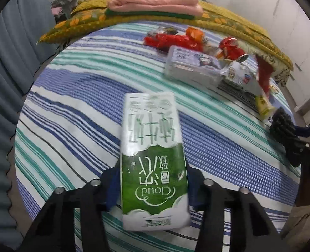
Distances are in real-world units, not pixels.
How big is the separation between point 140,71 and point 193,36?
0.384 feet

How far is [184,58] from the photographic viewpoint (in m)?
0.170

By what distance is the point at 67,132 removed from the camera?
0.133 metres

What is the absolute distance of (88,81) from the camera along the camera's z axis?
0.576 feet

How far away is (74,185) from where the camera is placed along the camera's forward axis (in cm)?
10.6

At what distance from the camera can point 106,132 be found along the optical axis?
13.9 cm

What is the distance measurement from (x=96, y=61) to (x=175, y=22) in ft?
1.173

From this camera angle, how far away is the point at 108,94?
165 millimetres

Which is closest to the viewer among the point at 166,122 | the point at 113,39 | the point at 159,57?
the point at 166,122

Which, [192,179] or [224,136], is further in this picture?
[224,136]

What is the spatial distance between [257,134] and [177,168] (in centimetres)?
16.5

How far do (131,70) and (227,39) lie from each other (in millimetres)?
198

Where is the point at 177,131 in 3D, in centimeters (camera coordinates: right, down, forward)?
(1.8, 0.4, 10.5)

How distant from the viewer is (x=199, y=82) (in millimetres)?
189

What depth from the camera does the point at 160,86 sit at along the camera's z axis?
0.179 meters

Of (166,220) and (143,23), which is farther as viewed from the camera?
(143,23)

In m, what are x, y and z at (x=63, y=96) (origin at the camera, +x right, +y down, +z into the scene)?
(-0.143, -0.047, 0.158)
